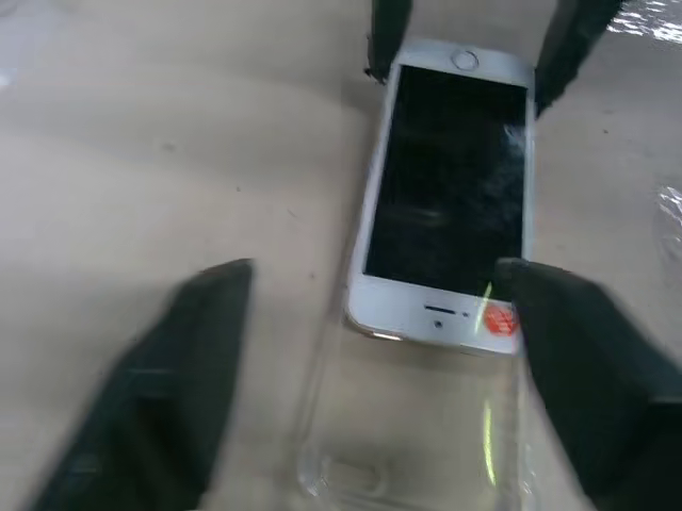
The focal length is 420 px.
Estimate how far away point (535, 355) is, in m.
0.085
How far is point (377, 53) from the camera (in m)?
0.154
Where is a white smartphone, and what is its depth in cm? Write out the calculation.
Location: (449, 202)
Edge pixels: (367, 183), (531, 205)
Span in the image = sqrt((531 - 367)**2 + (205 - 183)**2) = 165 px
True span ~ 5.3 cm
Depth = focal length * true span / span in the image = 420 * 5.3 / 165 = 13.5 cm
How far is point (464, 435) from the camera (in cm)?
11.3
